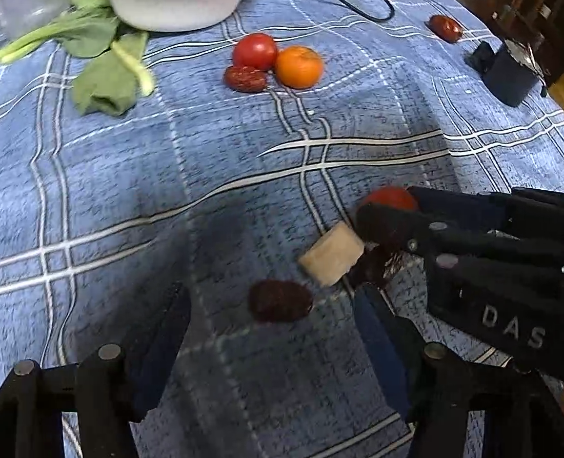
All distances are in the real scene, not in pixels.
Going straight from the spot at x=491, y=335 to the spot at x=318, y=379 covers 3.4 inches.
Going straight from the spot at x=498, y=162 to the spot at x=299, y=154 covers 6.9 inches.
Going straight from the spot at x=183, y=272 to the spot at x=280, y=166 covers 2.8 inches.
